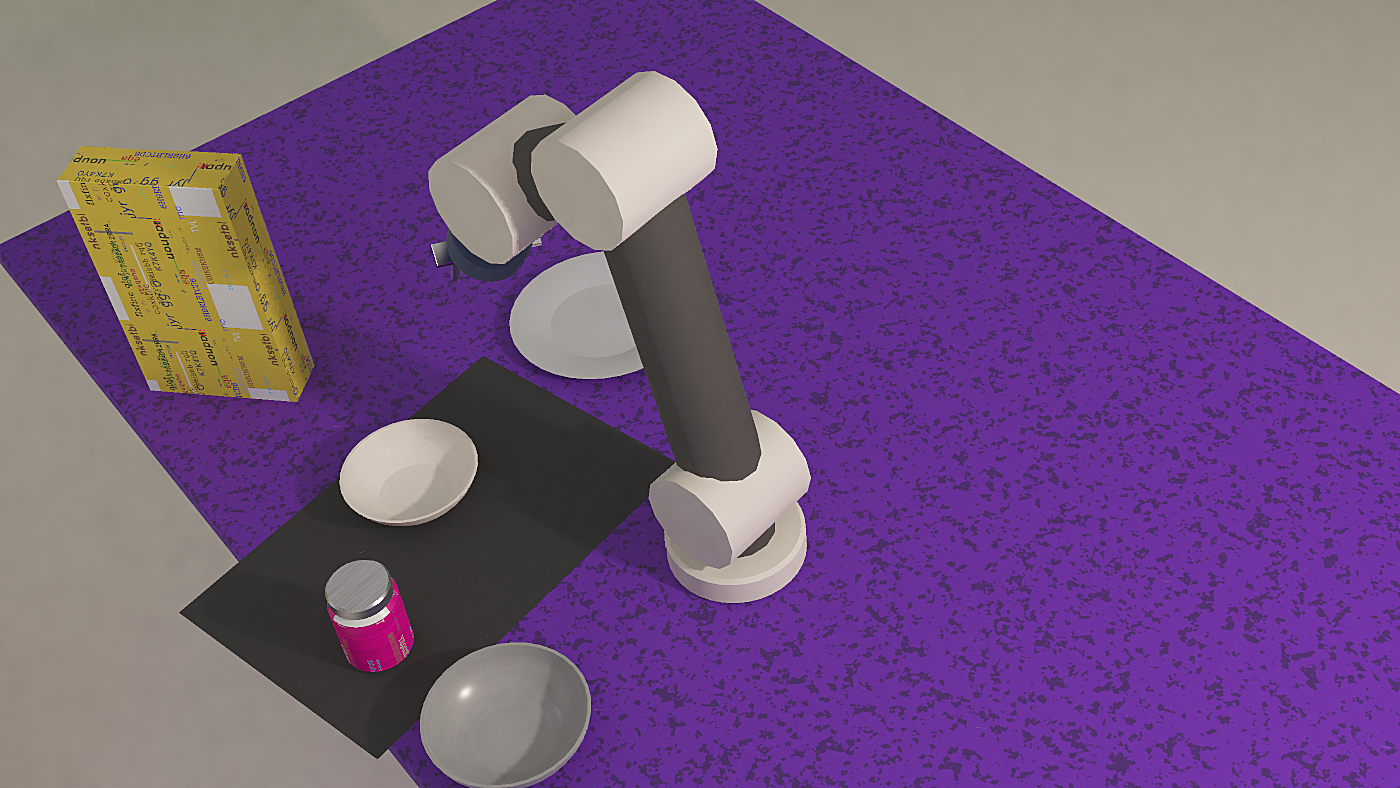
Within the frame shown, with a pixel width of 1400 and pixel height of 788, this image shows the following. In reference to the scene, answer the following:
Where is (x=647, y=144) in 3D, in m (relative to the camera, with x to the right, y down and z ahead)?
(-0.041, -0.194, 1.357)

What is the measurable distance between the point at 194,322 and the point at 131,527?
126.1 centimetres

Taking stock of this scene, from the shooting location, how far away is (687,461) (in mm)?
1551

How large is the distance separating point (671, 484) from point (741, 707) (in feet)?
0.681

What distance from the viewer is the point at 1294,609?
1.568 meters

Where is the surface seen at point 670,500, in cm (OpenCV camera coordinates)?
(-2.7, 9.7, 158.2)

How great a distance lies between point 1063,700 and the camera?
1523 millimetres

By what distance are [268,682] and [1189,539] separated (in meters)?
1.581

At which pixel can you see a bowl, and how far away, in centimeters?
(409, 472), 177.8 centimeters

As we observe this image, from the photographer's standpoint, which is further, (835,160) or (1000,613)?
(835,160)

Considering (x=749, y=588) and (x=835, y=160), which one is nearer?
(x=749, y=588)

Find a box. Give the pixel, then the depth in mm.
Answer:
(189, 270), 1752 mm

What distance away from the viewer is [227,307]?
178.1cm

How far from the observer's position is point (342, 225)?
6.809 ft

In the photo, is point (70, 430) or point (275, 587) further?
point (70, 430)

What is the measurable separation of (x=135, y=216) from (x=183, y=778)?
3.844ft

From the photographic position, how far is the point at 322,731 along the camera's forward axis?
2625mm

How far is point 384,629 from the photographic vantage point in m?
1.569

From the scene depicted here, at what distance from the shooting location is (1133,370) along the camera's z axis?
1793 millimetres
